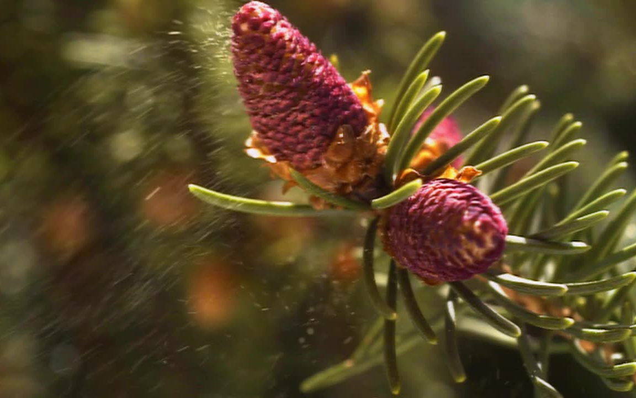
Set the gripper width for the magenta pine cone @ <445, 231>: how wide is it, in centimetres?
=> 1.4 cm.
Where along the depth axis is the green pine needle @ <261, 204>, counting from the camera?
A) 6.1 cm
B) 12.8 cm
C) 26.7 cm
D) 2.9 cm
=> B
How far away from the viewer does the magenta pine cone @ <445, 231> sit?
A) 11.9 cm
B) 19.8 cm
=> A
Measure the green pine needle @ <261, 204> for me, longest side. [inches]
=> 0.8 in.
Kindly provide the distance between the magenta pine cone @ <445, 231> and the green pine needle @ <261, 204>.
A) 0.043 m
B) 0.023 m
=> B
